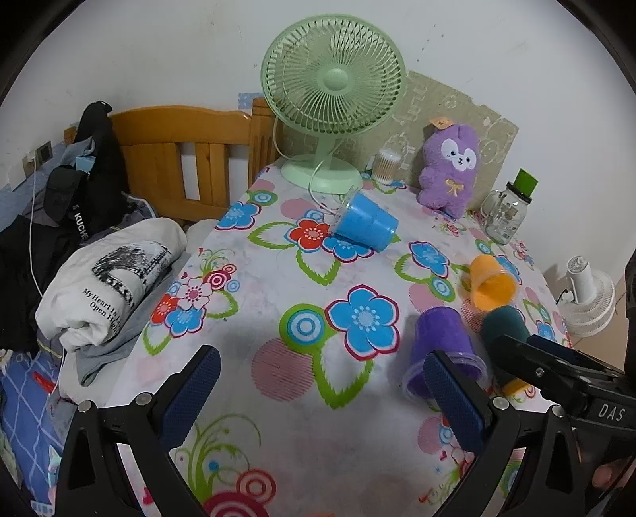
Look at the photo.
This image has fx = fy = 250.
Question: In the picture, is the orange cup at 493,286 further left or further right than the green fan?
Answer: Right.

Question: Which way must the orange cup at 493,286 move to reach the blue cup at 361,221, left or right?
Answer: Left.

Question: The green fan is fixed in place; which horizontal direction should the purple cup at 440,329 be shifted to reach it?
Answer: Left.

